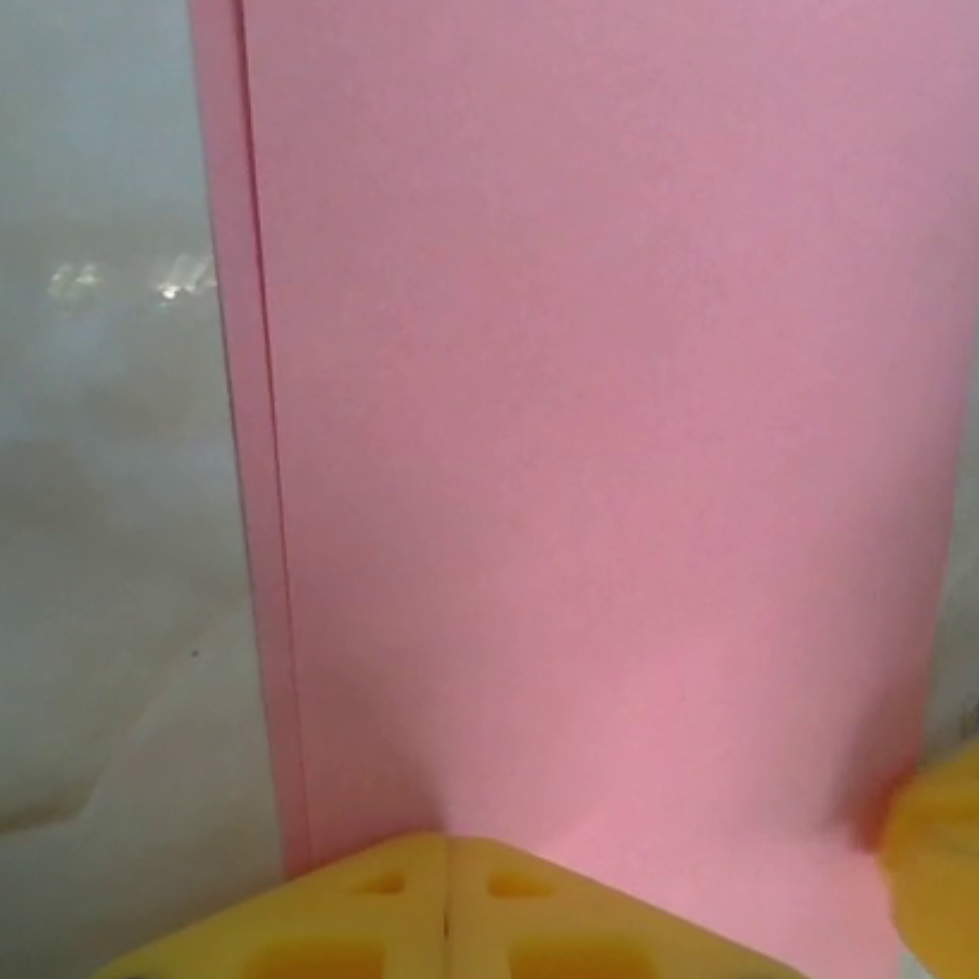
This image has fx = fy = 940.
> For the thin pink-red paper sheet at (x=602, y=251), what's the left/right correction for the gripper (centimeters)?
right by 1.4 centimeters
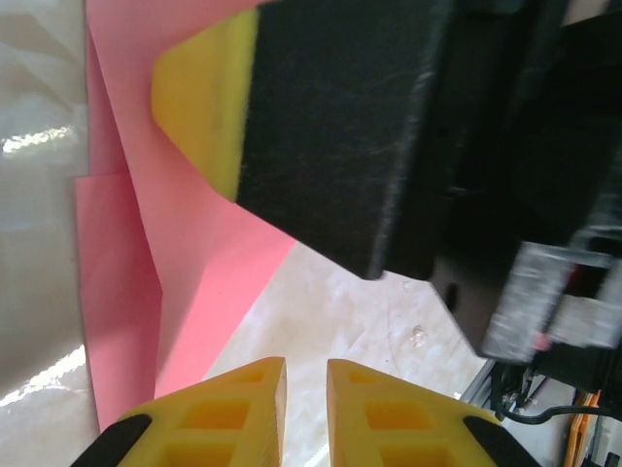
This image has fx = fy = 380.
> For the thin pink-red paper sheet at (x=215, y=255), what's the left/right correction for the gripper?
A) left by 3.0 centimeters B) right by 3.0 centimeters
A
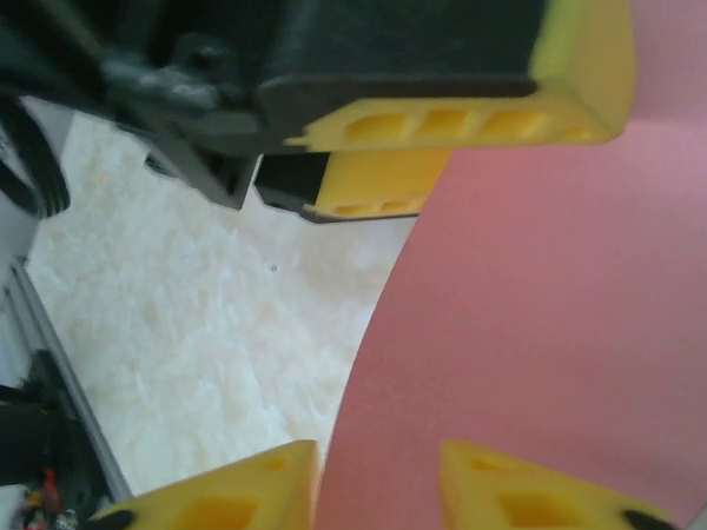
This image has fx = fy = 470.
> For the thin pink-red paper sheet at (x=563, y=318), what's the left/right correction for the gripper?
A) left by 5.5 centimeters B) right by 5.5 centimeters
B
